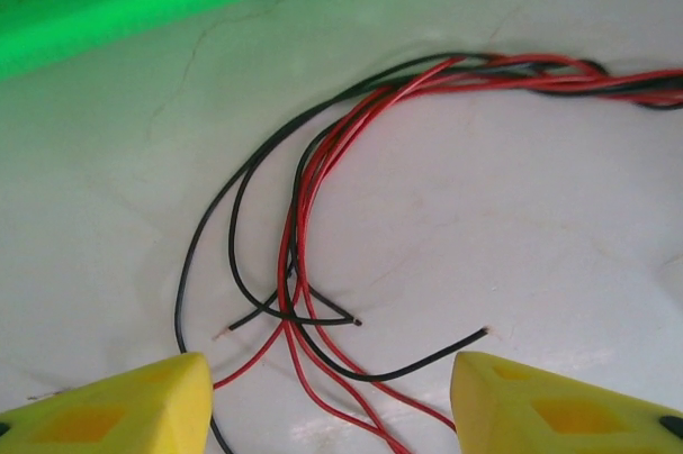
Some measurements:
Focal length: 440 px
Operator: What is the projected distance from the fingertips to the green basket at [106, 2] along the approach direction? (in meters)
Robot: 0.091 meters
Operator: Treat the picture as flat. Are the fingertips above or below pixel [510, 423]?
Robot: Above
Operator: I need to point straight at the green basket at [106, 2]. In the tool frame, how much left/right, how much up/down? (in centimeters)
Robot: Left 7.4 centimeters, up 7.1 centimeters
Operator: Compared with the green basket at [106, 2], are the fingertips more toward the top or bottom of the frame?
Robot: Bottom
